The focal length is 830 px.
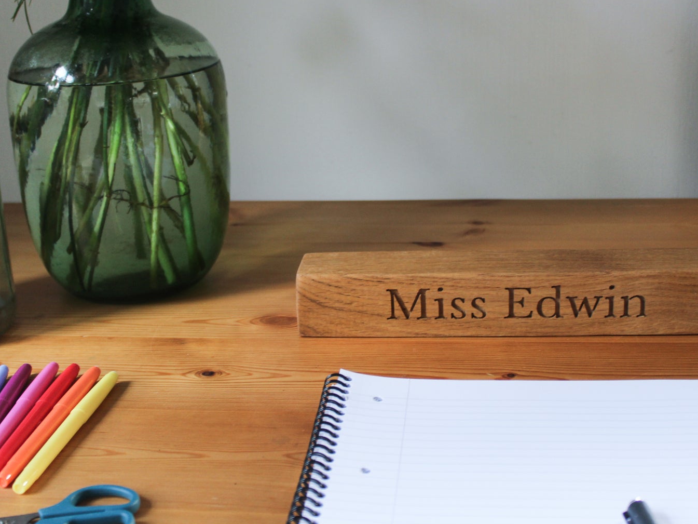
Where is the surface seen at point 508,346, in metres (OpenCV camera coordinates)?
(0.13, 0.07, 0.65)

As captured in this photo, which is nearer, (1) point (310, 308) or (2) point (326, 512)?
(2) point (326, 512)

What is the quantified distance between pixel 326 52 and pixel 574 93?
308mm

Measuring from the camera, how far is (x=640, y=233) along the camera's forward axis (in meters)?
0.85

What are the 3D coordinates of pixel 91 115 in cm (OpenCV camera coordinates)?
(-21, -12, 66)

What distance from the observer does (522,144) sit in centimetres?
103

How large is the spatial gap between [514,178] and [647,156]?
166 mm

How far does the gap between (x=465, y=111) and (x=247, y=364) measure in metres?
0.51

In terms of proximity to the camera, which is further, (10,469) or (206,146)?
(206,146)

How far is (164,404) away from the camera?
1.95 ft

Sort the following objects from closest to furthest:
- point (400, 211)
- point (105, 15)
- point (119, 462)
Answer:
point (119, 462) < point (105, 15) < point (400, 211)

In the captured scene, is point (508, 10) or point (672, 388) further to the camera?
point (508, 10)

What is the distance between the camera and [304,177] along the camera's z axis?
1.08 meters

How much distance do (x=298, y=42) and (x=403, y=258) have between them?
1.41ft

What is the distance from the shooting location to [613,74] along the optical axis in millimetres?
984

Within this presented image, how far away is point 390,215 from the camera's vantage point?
96 cm

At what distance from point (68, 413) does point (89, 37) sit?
30 cm

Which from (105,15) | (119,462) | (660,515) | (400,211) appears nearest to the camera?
(660,515)

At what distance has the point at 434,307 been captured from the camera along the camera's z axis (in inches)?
26.1

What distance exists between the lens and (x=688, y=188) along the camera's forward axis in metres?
1.03

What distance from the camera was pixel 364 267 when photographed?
0.68 m

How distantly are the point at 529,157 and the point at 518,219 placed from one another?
0.52 feet

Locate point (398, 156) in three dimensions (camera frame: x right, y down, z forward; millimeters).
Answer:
(63, -135, 1056)
